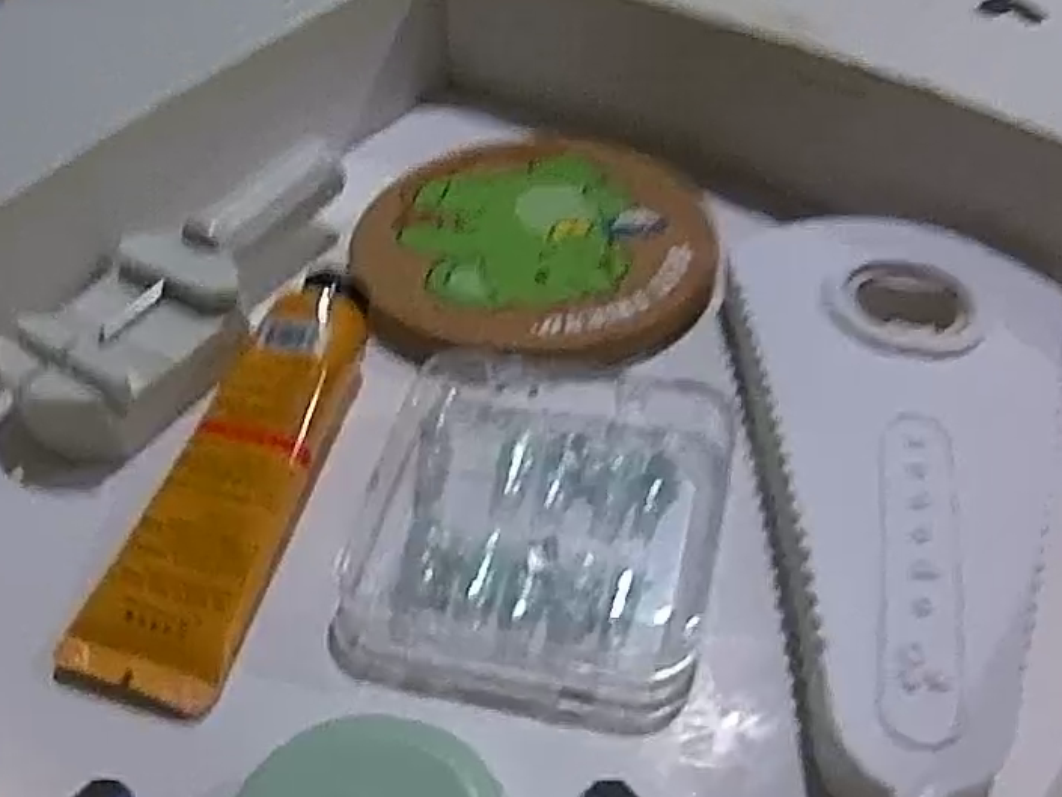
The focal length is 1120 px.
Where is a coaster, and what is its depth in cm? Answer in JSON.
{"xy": [547, 243], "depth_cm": 28.4}
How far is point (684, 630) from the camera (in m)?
0.21
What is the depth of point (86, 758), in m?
0.21
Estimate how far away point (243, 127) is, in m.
0.31
